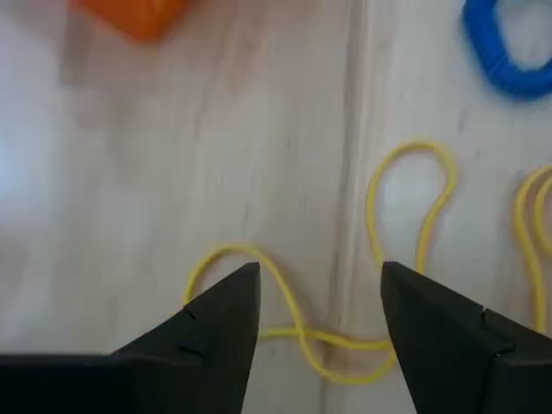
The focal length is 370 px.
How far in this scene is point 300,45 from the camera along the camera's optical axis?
139mm

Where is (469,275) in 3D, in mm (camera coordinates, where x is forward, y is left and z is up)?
(125, -67, -24)

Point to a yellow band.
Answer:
[309,335]

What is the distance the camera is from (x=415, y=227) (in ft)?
0.421

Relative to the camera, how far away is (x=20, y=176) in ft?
0.485

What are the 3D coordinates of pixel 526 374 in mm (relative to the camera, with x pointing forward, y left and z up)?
(51, -35, -24)

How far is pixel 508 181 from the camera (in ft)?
0.414

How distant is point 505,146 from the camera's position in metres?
0.127

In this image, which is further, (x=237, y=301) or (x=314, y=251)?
(x=314, y=251)

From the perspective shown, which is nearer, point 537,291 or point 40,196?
point 537,291

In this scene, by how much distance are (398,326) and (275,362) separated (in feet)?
0.179

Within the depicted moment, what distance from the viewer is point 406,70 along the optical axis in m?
0.134

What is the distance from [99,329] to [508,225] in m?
0.151

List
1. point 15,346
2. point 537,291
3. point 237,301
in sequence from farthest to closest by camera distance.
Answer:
point 15,346 > point 537,291 > point 237,301

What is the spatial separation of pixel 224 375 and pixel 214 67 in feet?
0.370

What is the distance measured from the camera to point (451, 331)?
69 millimetres

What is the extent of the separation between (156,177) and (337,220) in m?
0.069

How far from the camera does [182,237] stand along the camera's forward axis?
138 mm
